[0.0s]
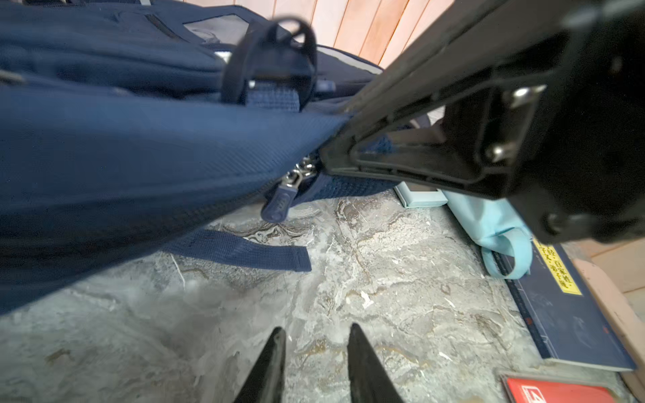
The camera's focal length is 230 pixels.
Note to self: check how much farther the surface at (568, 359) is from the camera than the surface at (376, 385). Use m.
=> 0.177
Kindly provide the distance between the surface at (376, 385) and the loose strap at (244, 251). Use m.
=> 0.143
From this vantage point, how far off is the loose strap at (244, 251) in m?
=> 0.184
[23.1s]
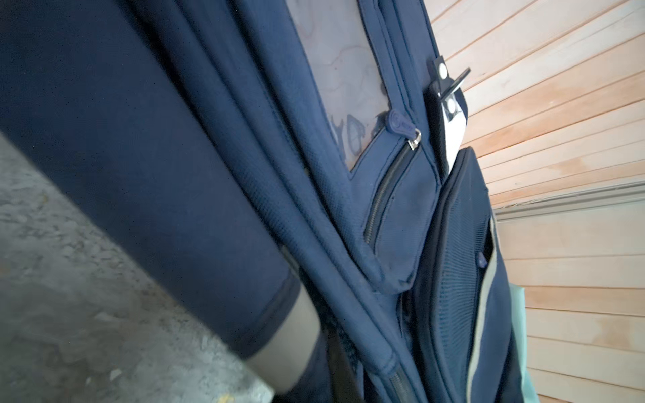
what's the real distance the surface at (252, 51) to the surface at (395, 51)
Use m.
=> 0.127
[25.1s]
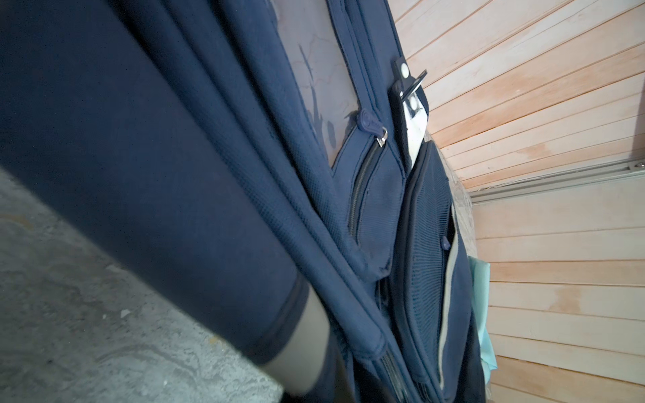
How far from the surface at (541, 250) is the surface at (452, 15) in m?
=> 0.635
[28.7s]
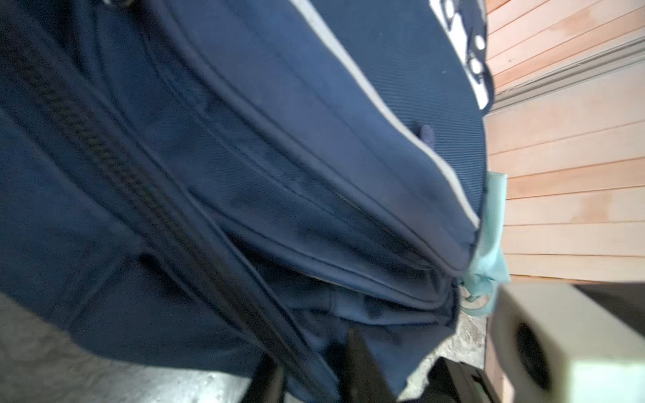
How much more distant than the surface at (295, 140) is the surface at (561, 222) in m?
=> 0.446
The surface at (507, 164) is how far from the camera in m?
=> 0.618
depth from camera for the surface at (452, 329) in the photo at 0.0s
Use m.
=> 0.221
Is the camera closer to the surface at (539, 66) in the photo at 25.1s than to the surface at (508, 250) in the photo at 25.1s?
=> Yes.
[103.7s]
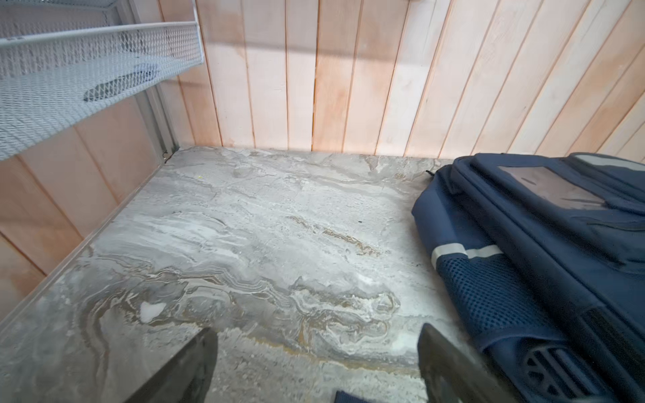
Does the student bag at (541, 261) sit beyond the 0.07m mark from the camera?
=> Yes.
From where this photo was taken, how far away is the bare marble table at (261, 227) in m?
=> 0.279
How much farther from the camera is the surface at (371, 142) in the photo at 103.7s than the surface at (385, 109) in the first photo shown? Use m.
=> 0.383
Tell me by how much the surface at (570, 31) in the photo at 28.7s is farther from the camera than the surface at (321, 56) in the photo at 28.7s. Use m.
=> 0.370
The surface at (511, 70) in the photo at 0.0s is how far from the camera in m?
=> 0.060
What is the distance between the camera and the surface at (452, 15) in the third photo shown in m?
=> 0.359
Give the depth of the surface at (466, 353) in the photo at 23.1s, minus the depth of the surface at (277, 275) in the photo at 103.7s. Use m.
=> -0.088
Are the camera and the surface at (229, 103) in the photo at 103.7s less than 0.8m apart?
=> Yes.
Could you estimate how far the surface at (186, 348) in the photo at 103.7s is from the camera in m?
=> 0.078
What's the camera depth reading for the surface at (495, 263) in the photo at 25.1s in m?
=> 0.689
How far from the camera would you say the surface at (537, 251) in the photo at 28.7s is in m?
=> 0.551
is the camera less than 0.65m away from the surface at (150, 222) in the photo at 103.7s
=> Yes.
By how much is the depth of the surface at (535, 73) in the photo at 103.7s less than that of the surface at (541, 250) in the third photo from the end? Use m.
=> 0.227
